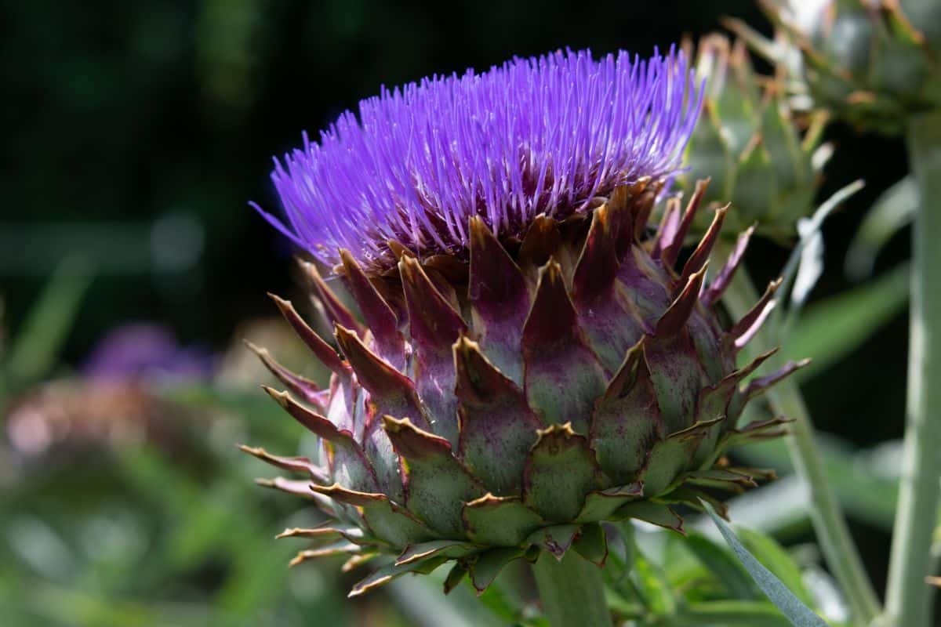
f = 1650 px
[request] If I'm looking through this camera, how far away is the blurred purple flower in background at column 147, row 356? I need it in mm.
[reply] 780
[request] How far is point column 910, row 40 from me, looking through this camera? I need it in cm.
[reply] 29.3
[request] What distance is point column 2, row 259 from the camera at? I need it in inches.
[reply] 42.4
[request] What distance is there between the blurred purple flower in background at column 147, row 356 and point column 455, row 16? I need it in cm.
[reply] 31.0
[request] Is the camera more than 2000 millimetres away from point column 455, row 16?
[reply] no
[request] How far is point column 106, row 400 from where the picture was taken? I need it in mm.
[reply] 665
